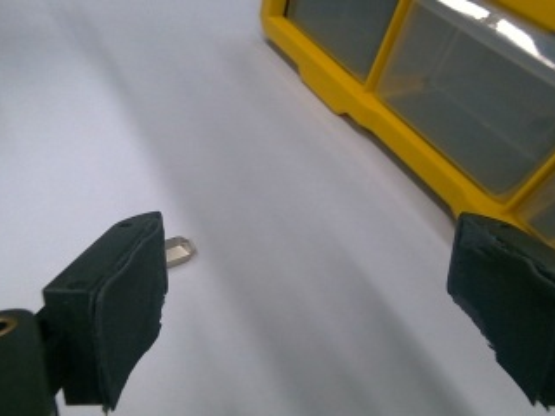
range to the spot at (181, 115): 0.246 meters
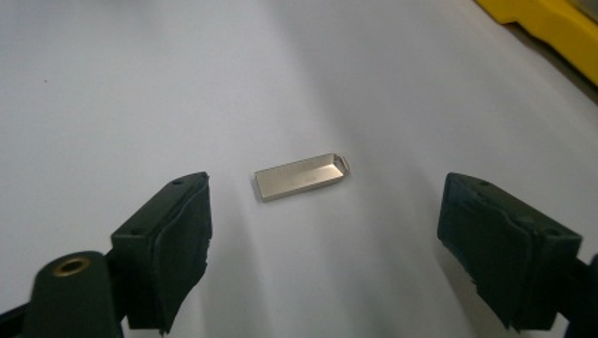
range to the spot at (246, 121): 0.141 meters
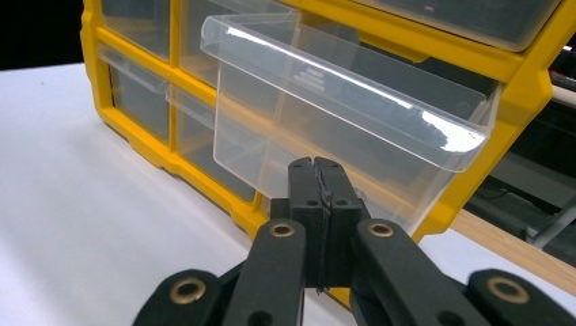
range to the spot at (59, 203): 0.268 meters
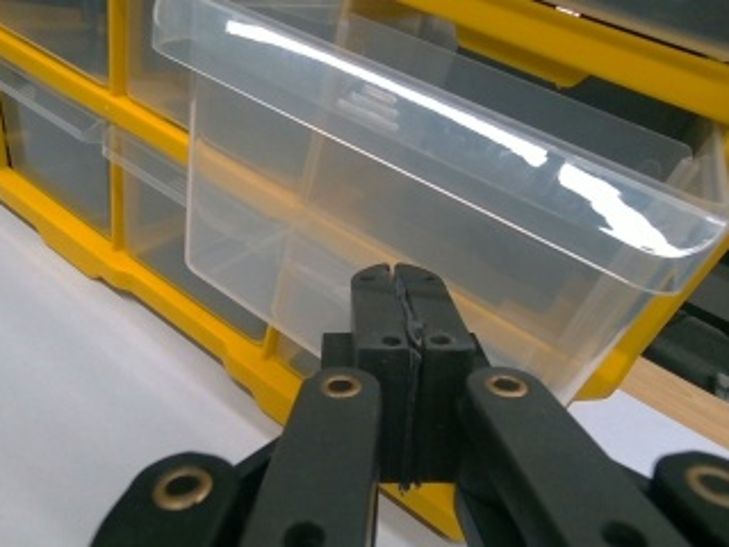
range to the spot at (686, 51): 0.127 meters
